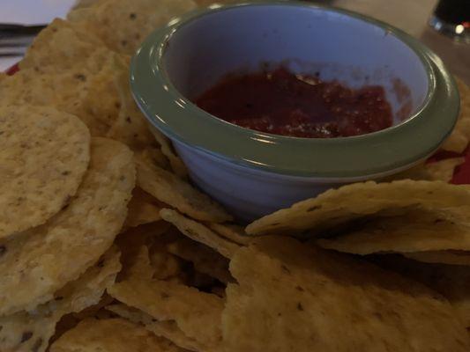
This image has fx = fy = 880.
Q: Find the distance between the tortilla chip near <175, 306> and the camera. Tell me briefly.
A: The depth is 23.7 centimetres.
